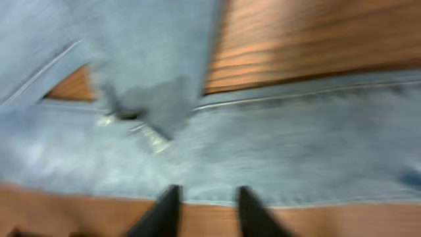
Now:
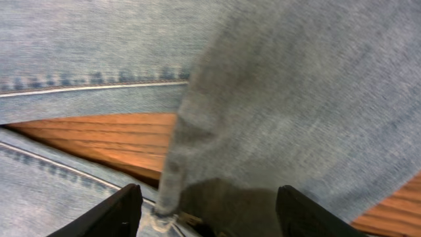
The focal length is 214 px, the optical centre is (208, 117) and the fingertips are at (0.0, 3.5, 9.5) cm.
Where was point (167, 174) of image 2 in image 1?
[101, 91]
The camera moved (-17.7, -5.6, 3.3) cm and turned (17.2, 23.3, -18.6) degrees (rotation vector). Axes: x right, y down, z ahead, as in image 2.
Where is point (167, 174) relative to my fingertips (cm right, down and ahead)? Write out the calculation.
Match in image 1: (101, 91)
Lens distortion: small
Without the rotation = (101, 91) rotated by (-17.2, -23.3, 18.6) degrees = (-30, 96)
Shift in x = -30 - 167 = -197 px
Pixels from centre = -30 - 208 = -238 px
Depth = (focal length × move right - pixels from centre × move ahead) / shift = (214 × (-17.7) - (-238) × 3.3) / (-197) = (-3787.8 - (-785.4)) / (-197) = -3002.4 / (-197) = 15.2 cm
Right of the camera = (x - centre x) × depth / focal length = (167 - 208) × 15.2 / 214 = -2.9 cm
Down from the camera = (y - centre y) × depth / focal length = (174 - 117) × 15.2 / 214 = 4.0 cm
From the fingertips = (right, down, depth) - fingertips = (-2.9, 4.0, 15.2) - (0.0, 3.5, 9.5) = (-2.9, 0.5, 5.7) cm
Between the fingers? no
